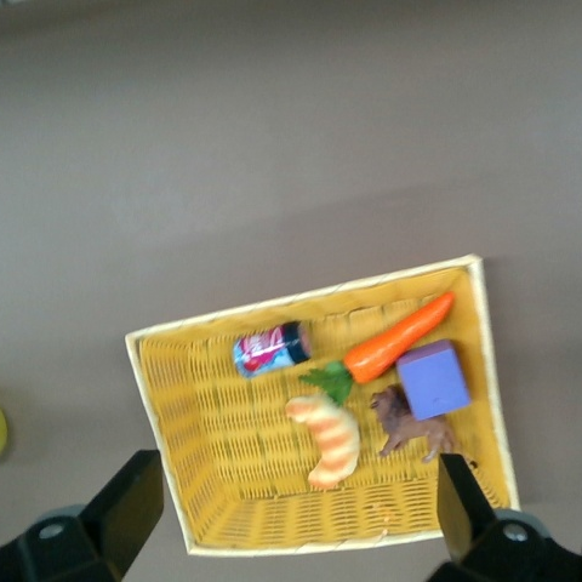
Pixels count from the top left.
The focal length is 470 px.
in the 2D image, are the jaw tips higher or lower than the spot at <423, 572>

Higher.

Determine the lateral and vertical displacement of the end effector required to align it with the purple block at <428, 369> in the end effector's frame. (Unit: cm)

Right 10.8 cm, then down 5.5 cm.

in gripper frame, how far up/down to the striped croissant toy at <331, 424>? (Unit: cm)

Down 13.1 cm.

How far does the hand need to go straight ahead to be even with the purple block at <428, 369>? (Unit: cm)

31.3 cm.

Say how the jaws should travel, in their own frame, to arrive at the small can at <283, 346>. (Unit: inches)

Left 1.7 in, then down 1.5 in, then forward 13.6 in.

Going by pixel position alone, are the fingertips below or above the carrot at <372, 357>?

Below.

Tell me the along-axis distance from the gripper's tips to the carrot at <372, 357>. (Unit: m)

0.342 m.

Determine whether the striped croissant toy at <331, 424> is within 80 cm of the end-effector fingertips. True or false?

True.

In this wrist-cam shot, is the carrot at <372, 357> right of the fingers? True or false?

True.

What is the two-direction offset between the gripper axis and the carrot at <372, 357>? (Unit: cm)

Right 5.3 cm, then down 5.0 cm.

